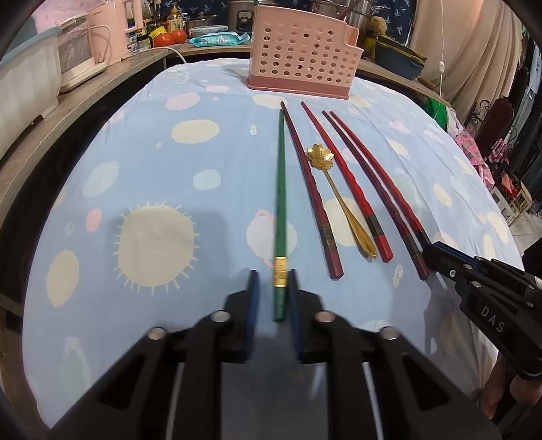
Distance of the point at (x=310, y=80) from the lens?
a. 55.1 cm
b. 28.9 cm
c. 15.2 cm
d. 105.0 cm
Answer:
b
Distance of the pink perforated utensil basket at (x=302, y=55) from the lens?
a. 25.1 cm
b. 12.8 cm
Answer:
a
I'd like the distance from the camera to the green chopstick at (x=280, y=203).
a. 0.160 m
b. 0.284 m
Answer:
a
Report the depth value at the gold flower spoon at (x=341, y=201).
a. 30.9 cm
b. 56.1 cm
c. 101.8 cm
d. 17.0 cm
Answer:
d
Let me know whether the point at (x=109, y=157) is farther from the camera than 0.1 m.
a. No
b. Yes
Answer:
b
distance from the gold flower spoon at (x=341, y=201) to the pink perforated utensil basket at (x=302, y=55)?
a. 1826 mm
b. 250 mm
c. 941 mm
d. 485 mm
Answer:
b
